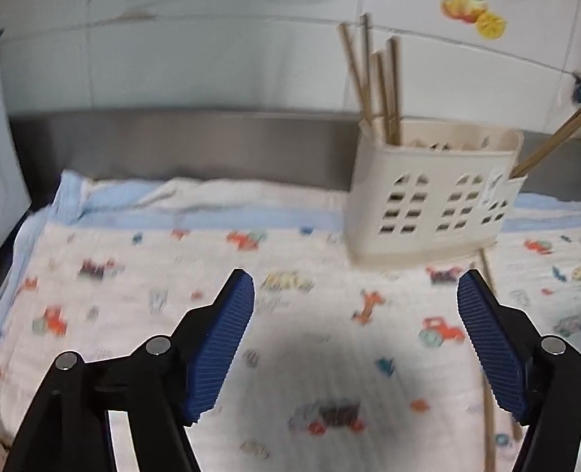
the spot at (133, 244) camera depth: 0.363 metres
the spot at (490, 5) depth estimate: 0.306 metres
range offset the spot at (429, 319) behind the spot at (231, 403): 0.064 metres
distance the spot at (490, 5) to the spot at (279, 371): 0.467 metres
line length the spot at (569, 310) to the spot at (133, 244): 0.495 metres
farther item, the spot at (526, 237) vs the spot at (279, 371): The spot at (526, 237)
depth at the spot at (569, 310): 0.295 metres
